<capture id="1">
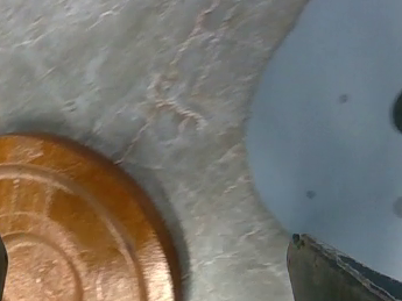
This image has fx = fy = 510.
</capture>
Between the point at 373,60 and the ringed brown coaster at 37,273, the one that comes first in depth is the point at 373,60.
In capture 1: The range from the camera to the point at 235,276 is 164 millimetres.
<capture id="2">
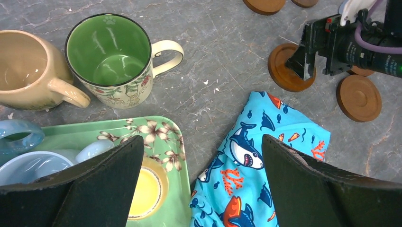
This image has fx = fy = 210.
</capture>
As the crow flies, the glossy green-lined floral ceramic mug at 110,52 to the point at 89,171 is 288 millimetres.
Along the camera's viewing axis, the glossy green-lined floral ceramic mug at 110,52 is 322 millimetres out.
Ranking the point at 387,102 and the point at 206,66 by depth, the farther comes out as the point at 387,102.
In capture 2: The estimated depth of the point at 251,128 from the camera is 342 millimetres.
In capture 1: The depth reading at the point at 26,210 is 165 millimetres.
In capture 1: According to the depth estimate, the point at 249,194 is 160 millimetres from the camera.
